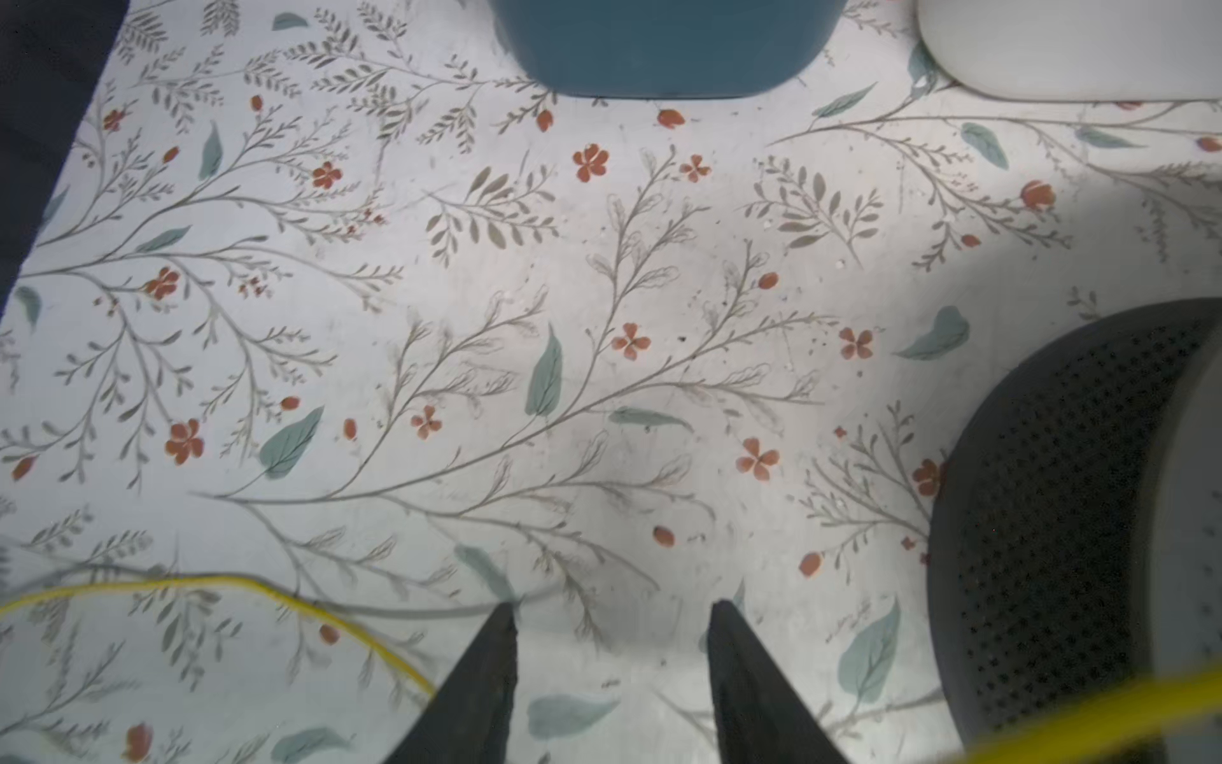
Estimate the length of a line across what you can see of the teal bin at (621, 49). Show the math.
Physical size ≈ 12.5 cm
Edges: (509, 49), (821, 49)
Size in pixels = 821 - 509 = 312 px
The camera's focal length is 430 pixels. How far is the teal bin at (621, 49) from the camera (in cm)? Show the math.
Depth = focal length × physical size / size in pixels = 430 × 12.5 / 312 = 17.2 cm
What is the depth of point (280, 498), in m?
0.173
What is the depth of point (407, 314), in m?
0.184
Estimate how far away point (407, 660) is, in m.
0.154
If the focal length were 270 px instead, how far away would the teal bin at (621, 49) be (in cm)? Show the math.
Depth = focal length × physical size / size in pixels = 270 × 12.5 / 312 = 10.8 cm
